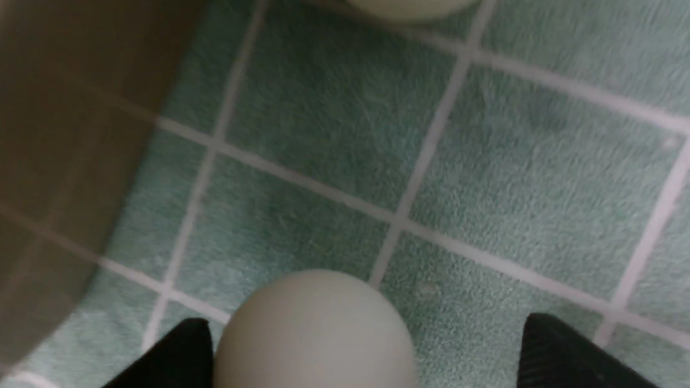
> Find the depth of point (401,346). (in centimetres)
10.6
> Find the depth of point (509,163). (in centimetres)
12.2
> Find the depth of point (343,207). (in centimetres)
13.1
